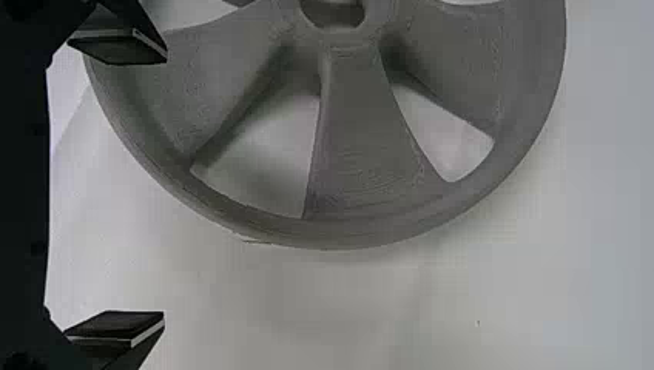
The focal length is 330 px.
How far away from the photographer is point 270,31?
0.661ft

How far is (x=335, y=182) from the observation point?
210 mm

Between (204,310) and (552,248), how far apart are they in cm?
24.3

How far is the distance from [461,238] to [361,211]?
0.08 metres

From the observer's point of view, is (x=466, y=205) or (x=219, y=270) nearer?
(x=466, y=205)

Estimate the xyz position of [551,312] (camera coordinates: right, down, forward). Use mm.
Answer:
(154, 86, 228)

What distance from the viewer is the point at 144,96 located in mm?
197

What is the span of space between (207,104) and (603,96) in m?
0.30

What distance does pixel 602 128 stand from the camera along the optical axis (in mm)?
257

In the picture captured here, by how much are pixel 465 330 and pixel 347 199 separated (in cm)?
11.9

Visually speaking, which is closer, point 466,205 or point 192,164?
point 466,205

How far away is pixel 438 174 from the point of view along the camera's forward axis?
0.22 m

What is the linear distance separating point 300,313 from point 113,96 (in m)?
0.17

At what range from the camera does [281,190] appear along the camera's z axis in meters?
0.23

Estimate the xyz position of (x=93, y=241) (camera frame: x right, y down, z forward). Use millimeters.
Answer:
(-152, 34, 214)

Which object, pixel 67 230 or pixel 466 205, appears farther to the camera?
pixel 67 230

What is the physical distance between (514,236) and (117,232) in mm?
270

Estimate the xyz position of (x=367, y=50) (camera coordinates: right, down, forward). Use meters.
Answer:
(0.024, -0.084, 0.202)

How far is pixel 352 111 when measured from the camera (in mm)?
209

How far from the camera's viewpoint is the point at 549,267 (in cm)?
23.3

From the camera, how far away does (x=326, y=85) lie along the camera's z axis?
20.7cm
